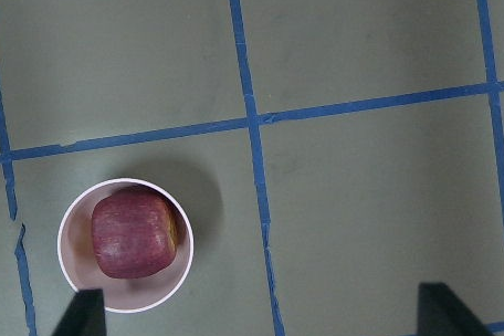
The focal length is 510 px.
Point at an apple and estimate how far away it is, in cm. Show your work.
Pixel: (130, 231)
Edges: (91, 234), (176, 230)
Apparent span = √((176 − 91)² + (234 − 230)²) = 85 px
Real span ≈ 7.3 cm
Distance from the camera = focal length × real span / apparent span = 510 × 7.3 / 85 = 43.8 cm
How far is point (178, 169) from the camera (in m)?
0.505
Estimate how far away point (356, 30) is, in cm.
49.8
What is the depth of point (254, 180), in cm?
50.5
